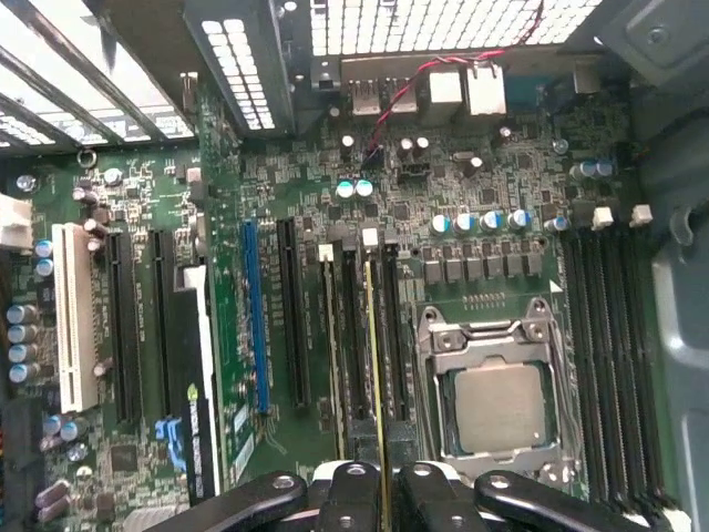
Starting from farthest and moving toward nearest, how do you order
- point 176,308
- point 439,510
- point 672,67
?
point 672,67 → point 176,308 → point 439,510

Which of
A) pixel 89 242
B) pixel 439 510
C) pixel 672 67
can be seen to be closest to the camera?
pixel 439 510

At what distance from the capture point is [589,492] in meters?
0.22

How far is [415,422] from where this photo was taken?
0.21 meters

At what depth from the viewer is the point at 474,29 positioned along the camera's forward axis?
0.18 m

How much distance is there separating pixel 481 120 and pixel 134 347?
0.647ft

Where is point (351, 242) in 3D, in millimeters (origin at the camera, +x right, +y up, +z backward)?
(0, 14, -202)

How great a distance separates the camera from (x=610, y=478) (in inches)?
8.56

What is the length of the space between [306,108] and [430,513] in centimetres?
19.2

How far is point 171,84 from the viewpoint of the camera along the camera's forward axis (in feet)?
0.51

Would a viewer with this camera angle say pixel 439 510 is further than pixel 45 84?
No

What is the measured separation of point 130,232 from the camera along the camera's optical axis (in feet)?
0.71

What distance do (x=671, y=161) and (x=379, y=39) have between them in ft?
0.50

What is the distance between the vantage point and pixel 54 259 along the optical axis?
0.20 meters

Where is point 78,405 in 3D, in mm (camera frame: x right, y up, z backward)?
(-123, -60, -195)

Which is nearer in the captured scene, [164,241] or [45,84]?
[45,84]

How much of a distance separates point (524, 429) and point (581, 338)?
55 millimetres

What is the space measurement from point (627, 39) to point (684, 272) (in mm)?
115

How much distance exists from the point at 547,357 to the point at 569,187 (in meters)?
0.09

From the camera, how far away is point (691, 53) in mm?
162

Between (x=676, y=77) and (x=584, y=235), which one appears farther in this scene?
(x=584, y=235)

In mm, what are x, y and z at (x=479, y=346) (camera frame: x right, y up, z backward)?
(62, -36, -215)

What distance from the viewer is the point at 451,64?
0.647 feet
